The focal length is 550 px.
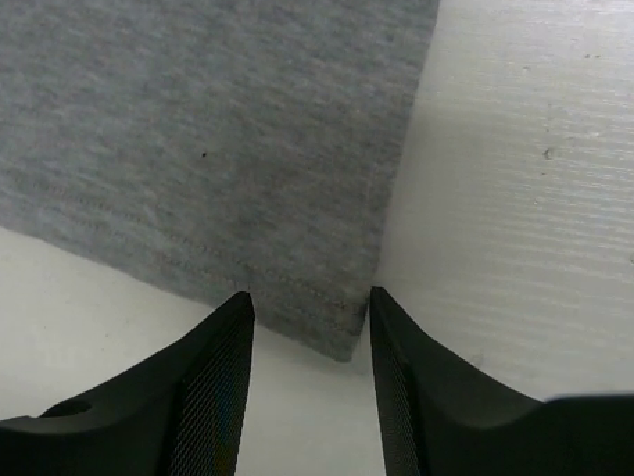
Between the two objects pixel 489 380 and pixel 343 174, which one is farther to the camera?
pixel 343 174

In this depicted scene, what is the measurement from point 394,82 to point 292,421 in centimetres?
10.6

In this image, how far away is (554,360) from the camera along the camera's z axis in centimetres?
14.4

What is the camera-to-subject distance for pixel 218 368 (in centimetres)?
10.3

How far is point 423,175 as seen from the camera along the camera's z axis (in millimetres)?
139

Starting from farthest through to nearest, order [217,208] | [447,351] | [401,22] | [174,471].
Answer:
[217,208] → [401,22] → [447,351] → [174,471]

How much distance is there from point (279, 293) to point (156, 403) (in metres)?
0.082

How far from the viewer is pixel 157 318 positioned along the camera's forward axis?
0.566 ft

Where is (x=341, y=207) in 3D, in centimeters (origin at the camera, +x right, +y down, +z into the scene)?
(0.7, -0.8, 14.7)

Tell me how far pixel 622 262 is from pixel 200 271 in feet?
0.375

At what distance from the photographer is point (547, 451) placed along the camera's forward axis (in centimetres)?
3.5

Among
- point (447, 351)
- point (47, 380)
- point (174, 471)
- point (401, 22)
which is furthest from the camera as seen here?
point (47, 380)

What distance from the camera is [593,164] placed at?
0.128 metres

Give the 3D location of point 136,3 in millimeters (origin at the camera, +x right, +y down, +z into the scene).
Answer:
(-48, -63, 145)

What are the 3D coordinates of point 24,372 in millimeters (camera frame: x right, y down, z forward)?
(-103, 48, 194)

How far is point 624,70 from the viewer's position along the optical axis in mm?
120

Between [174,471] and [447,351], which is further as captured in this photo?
[447,351]

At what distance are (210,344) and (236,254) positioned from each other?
0.055m

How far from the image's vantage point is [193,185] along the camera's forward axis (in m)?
0.156

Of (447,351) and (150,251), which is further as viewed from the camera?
(150,251)

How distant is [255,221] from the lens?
0.505 feet

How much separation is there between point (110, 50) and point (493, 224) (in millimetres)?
114

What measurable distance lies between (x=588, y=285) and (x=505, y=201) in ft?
0.098
